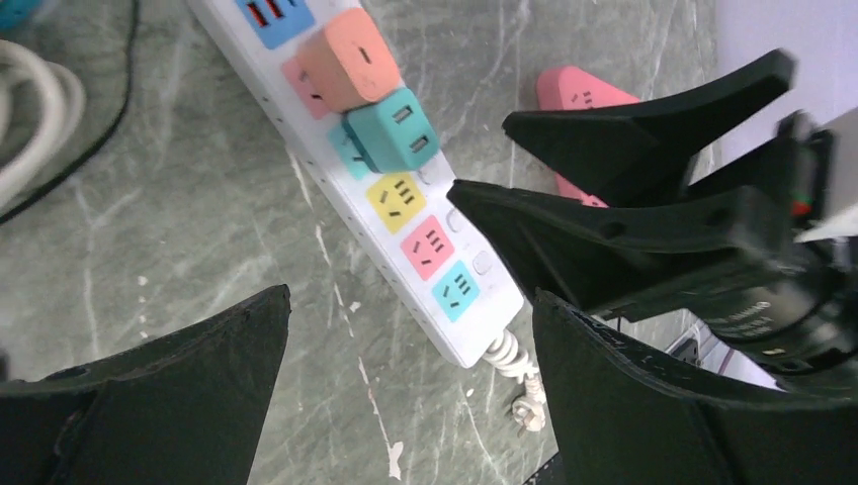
If you rotated this photo by 180 degrees, would the white power strip at (436, 260) be the lower of the two, compared with the pink power strip at (570, 90)? Answer: No.
Sweeping your gaze from the left side of the picture, which of the white power strip at (436, 260) or the pink power strip at (570, 90) would you notice later? Answer: The pink power strip.
Which of the white power strip at (436, 260) or the pink power strip at (570, 90) survives longer if the picture is cropped downward from its top? Answer: The white power strip.
Turned a quarter turn counterclockwise, would the white power strip at (436, 260) sit above the pink power strip at (570, 90) in the picture? Answer: No.
